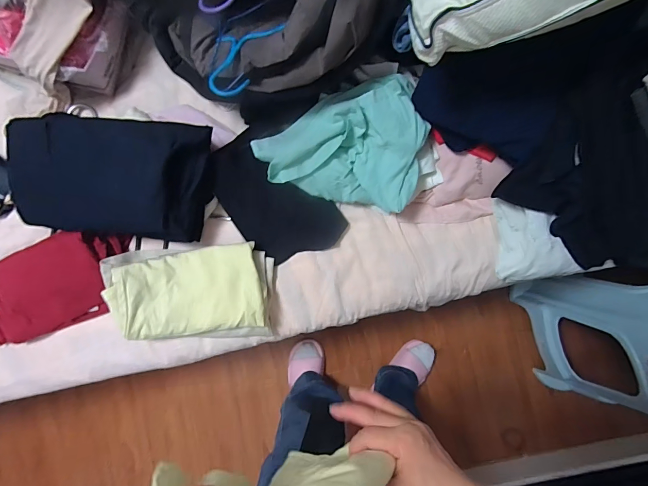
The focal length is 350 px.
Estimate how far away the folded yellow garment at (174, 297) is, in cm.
61.0
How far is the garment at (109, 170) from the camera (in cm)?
58.9
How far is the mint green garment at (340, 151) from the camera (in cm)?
58.2
